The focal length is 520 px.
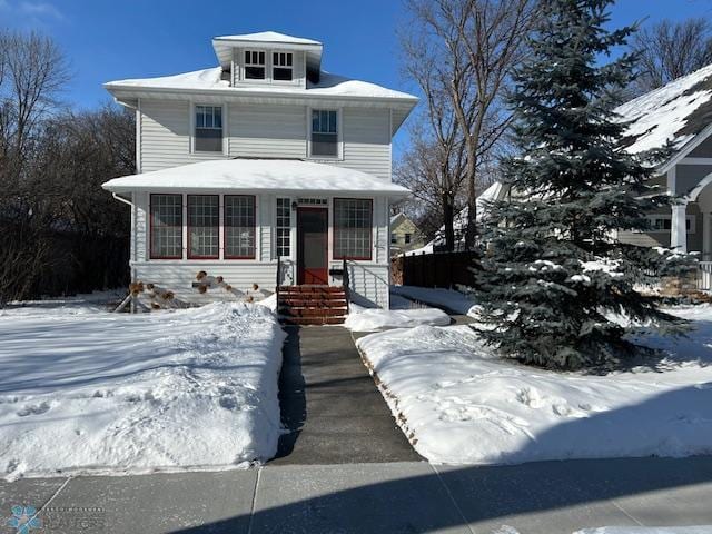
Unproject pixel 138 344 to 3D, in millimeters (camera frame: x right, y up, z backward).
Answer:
(-3446, -1225, -8227)

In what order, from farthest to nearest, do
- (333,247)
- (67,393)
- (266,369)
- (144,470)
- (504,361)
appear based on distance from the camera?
(333,247), (504,361), (266,369), (67,393), (144,470)

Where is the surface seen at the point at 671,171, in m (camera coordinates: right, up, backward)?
(8.51, 2.57, -14.02)

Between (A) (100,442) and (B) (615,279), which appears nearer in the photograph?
(A) (100,442)

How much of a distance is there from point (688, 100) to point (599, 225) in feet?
43.0

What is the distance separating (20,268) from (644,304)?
1607 cm

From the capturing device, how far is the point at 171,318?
37.8 ft

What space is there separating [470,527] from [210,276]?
12107 mm

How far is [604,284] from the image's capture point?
7.27m

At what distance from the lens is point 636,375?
7.48 meters

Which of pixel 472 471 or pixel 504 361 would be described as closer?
pixel 472 471

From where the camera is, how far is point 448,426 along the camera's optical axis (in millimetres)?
4902

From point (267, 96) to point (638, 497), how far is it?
552 inches

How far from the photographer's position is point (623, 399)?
5691mm

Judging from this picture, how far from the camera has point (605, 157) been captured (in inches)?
304

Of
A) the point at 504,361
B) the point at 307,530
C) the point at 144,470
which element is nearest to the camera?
the point at 307,530

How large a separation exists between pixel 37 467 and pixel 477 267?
16.7m

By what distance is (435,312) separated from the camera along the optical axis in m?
13.0

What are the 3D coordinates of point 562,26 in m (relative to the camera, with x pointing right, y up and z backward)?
(3.19, 3.73, -8.03)

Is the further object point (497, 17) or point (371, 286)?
point (497, 17)

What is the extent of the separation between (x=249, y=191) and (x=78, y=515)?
10980mm

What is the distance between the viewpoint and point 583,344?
788cm

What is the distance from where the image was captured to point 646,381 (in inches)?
272
